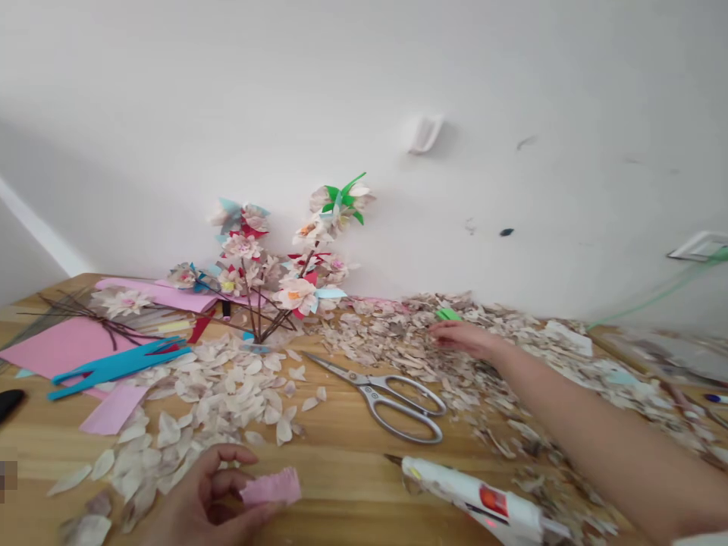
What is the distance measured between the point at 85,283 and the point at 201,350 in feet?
1.241

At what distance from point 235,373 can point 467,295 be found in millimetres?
536

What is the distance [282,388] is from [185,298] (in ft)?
0.971

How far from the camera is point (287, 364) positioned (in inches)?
14.15

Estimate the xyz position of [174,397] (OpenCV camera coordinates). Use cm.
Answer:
(-24.1, 21.4, 26.5)

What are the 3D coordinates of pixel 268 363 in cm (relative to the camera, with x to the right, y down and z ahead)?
(-14.6, 18.6, 35.0)

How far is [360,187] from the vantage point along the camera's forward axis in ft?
1.185

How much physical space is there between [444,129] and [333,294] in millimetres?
366

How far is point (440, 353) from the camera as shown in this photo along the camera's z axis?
480 mm

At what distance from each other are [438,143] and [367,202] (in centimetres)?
16.9

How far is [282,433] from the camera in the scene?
0.883ft

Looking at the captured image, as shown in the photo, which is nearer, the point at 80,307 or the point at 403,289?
the point at 80,307

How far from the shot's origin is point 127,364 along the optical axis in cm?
26.4

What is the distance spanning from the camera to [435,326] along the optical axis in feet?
1.573

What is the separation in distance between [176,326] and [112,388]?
14.2 centimetres

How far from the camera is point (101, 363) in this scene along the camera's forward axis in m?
0.251

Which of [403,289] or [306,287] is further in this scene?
[403,289]

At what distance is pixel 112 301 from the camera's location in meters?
0.317

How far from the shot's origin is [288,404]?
0.304 meters

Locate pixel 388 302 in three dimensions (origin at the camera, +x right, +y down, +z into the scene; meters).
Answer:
(0.053, 0.093, 0.604)
